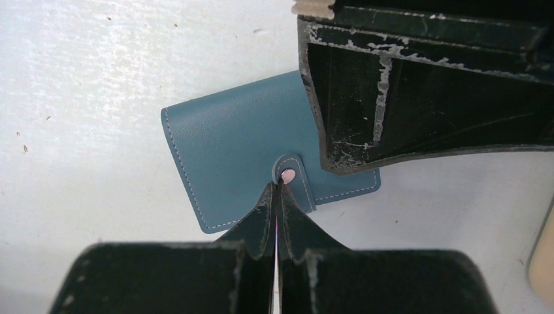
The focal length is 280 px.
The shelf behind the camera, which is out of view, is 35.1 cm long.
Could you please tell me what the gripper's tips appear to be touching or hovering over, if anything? A blue wallet-like case
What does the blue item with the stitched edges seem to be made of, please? Leather or imitation leather
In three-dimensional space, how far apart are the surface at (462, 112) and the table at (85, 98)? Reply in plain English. Straight-line distance, the surface at (462, 112) to the table at (85, 98): 17.6 cm.
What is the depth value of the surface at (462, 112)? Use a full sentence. By my estimate, the surface at (462, 112) is 8.0 cm from the camera.
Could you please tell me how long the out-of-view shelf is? 35.1 cm
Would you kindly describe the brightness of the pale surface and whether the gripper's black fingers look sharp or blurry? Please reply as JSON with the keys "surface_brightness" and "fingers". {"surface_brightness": "bright", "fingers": "blurry"}
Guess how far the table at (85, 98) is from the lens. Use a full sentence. The z-distance from the camera to the table at (85, 98) is 15.4 cm.
